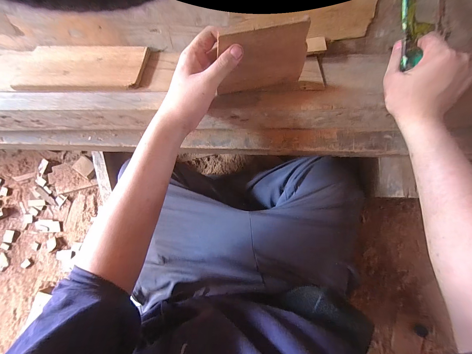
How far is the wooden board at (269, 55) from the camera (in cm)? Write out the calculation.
Edges: (216, 54), (306, 54)
Real size: about 13.1 cm
Size in the image = 306 - 216 = 90 px
Focal length: about 220 px
Distance from the camera = focal length * real size / size in the image = 220 * 13.1 / 90 = 32.0 cm
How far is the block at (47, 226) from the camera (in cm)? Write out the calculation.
Edges: (34, 226), (60, 226)
Real size: about 8.5 cm
Size in the image = 60 - 34 = 26 px
Distance from the camera = focal length * real size / size in the image = 220 * 8.5 / 26 = 71.9 cm
